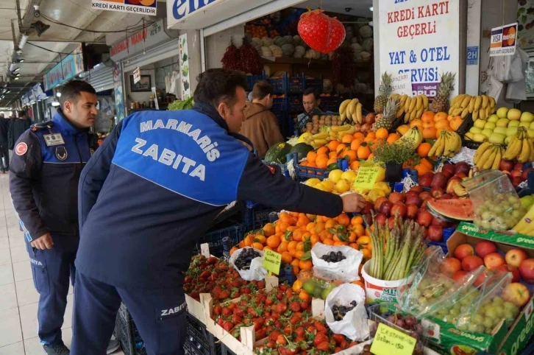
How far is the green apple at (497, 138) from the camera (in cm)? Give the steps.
Endpoints: (488, 137), (505, 139)
True size ~ 11.1 cm
Size in pixels = sqrt((505 - 488)**2 + (139 - 137)**2) = 17 px
Focal length ~ 430 px
Depth = focal length * true size / size in pixels = 430 * 11.1 / 17 = 280.8 cm
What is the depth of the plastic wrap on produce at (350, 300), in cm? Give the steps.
Endpoints: (353, 283), (353, 341)
True size ~ 25.4 cm
Size in pixels = 341 - 283 = 58 px
Depth = focal length * true size / size in pixels = 430 * 25.4 / 58 = 188.3 cm
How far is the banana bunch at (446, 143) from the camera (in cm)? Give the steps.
Endpoints: (431, 147), (461, 147)
True size ~ 20.7 cm
Size in pixels = 461 - 431 = 30 px
Depth = focal length * true size / size in pixels = 430 * 20.7 / 30 = 296.7 cm
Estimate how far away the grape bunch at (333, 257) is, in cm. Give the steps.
Endpoints: (320, 258), (346, 257)
True size ~ 13.6 cm
Size in pixels = sqrt((346 - 320)**2 + (258 - 257)**2) = 26 px
Depth = focal length * true size / size in pixels = 430 * 13.6 / 26 = 224.9 cm
